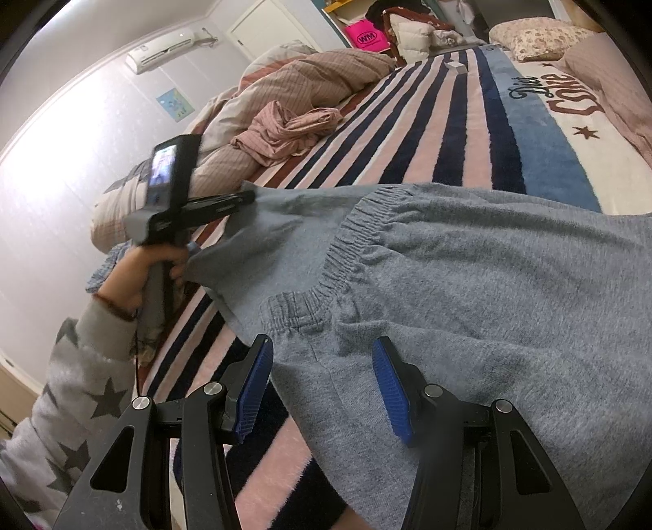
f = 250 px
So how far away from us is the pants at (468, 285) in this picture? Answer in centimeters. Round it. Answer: 11cm.
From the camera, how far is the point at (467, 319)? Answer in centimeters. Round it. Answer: 10cm.
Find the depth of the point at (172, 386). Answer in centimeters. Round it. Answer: 24cm.
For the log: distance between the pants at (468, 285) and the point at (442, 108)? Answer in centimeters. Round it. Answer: 39cm.
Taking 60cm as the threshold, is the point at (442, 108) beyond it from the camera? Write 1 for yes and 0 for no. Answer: 0
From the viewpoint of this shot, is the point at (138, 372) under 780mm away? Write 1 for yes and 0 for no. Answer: 1
